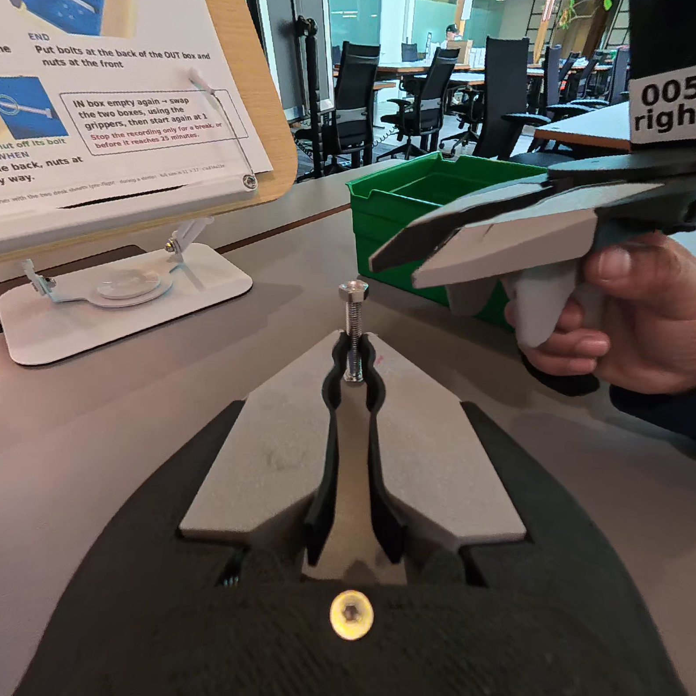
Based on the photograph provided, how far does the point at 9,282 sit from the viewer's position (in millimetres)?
418

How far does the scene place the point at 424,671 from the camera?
0.042m

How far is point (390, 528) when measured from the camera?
71mm

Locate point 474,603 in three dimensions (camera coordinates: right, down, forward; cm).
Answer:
(1.8, 3.7, 4.9)

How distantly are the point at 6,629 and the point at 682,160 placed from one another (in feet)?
1.180

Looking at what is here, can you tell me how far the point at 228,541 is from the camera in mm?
62

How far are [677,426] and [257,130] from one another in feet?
1.303

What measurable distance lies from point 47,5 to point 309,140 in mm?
3257

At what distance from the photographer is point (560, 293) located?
14.9 cm

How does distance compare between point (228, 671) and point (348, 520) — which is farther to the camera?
point (348, 520)

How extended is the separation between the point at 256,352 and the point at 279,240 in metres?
0.253

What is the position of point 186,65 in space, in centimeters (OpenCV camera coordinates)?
(-13.0, -22.7, 30.3)

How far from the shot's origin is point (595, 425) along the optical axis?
0.257m

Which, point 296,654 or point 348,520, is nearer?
point 296,654

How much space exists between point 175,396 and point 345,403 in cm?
13.3

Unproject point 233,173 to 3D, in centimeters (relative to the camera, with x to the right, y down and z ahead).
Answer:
(-9.9, -15.0, 31.8)

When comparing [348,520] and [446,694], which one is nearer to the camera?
[446,694]

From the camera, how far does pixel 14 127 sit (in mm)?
239

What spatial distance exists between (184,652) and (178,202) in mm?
297

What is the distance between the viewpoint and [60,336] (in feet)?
1.091

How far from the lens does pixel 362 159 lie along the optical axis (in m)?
3.731
